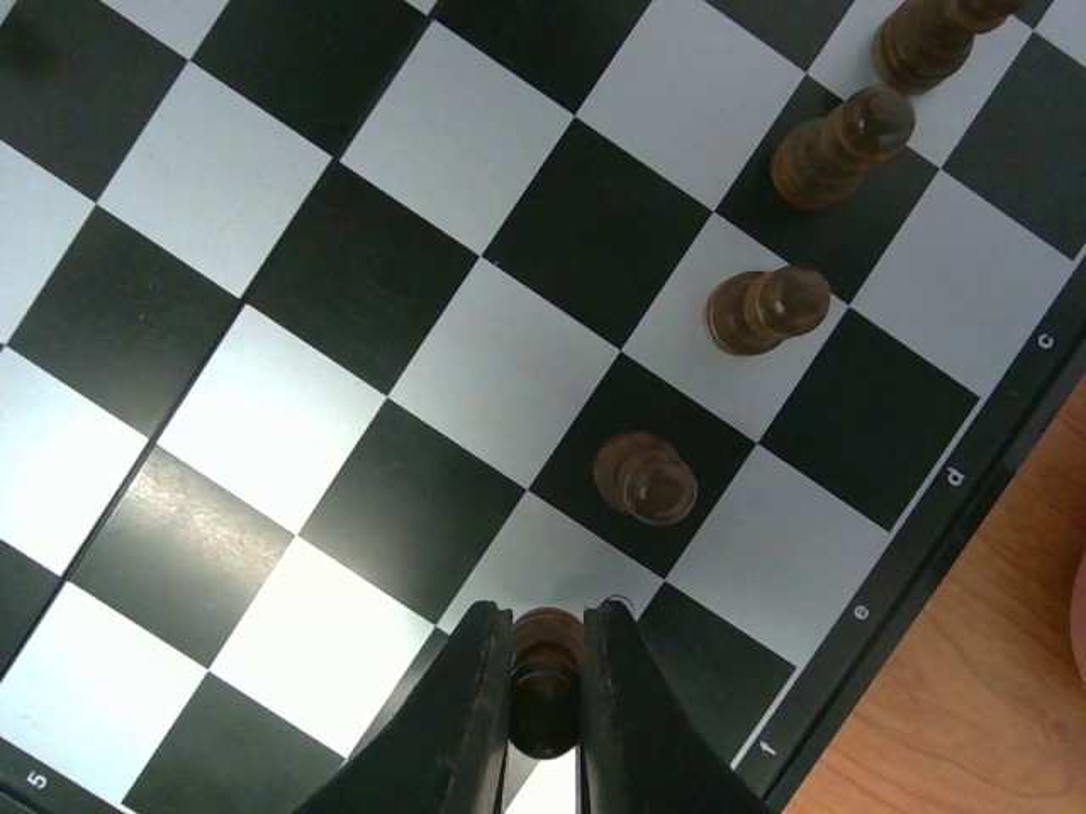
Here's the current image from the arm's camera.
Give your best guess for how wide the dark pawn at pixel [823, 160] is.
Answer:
about 1.2 cm
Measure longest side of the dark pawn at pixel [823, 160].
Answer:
about 2.6 cm
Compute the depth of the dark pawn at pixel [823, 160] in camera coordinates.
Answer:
about 10.9 cm
